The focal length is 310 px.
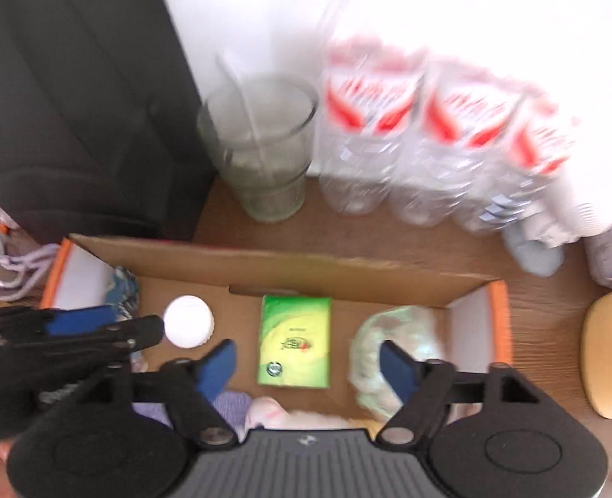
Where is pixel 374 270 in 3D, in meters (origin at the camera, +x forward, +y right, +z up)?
(0.185, 0.042, -0.013)

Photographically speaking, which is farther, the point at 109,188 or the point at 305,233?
the point at 305,233

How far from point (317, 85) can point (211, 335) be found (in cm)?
21.2

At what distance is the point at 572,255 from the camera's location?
0.25 metres

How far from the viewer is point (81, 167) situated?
0.15 meters

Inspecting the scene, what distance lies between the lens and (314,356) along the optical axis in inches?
8.06

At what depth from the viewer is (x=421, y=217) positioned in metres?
0.26

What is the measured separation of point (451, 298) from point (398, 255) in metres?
0.07

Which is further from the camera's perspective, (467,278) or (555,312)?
(555,312)

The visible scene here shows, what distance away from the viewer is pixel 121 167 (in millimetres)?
161

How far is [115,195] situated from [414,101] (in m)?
0.20

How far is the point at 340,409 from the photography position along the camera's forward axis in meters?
0.20

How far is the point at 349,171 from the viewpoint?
22.3 centimetres

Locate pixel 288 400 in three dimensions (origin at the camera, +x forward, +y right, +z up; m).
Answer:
(0.210, -0.013, -0.112)

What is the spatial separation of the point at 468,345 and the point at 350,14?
0.22m

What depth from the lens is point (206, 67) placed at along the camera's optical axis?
0.21m

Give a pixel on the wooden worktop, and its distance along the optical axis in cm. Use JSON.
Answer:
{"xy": [548, 306], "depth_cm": 23.1}

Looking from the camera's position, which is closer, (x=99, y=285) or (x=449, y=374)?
(x=449, y=374)
